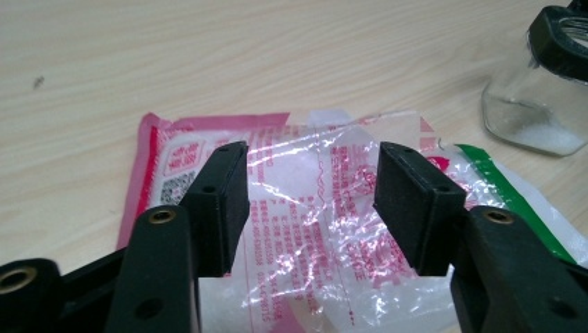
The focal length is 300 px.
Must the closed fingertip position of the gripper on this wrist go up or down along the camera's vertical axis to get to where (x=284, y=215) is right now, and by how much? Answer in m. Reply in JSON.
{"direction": "down", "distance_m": 0.024}

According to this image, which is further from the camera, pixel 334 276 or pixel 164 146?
pixel 164 146

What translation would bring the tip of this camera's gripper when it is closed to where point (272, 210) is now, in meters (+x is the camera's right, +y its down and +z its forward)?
(-0.021, 0.021, 0.048)

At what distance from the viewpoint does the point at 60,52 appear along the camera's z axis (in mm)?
269

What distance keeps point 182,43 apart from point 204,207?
269 mm

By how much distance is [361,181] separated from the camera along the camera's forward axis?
17.1 cm

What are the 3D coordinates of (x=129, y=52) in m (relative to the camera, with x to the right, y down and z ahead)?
(-0.153, -0.107, 0.279)

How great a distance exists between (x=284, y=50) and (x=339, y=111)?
97 mm

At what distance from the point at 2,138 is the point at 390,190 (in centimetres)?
25.9

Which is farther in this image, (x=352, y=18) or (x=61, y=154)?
(x=352, y=18)

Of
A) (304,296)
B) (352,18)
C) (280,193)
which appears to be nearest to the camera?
(304,296)

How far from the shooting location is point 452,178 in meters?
0.161

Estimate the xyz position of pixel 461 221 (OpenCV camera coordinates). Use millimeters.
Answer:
(42, 14, 75)

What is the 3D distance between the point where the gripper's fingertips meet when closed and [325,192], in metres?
0.058

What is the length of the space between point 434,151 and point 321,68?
0.154 metres

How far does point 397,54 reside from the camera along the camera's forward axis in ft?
1.041

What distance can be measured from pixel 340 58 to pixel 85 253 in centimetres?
26.4

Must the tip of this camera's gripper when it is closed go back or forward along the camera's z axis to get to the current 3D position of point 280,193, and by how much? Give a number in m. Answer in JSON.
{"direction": "forward", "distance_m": 0.052}

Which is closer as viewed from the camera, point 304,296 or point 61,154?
point 304,296

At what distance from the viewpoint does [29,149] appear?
20.4 centimetres

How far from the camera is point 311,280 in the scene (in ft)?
0.471

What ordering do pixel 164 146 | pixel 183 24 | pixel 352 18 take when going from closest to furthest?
1. pixel 164 146
2. pixel 183 24
3. pixel 352 18

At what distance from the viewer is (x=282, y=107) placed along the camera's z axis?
252 mm

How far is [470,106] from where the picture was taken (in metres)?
0.276

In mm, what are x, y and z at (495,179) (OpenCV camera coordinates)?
(105, 7, 156)

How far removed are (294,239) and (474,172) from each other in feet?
0.338

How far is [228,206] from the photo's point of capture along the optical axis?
3.17 inches
